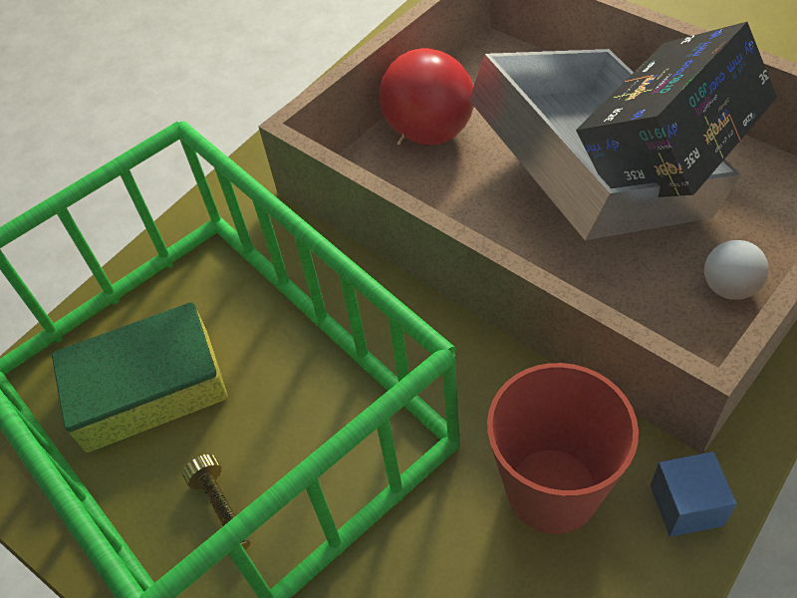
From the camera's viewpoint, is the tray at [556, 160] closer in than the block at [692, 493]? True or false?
false
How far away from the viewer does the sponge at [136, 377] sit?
The sponge at [136, 377] sits 22.5 inches from the camera.
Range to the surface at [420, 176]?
The distance from the camera to the surface at [420, 176] is 28.1 inches.
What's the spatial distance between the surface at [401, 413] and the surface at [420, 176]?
The distance from the surface at [401, 413] to the surface at [420, 176] is 8.9 inches.
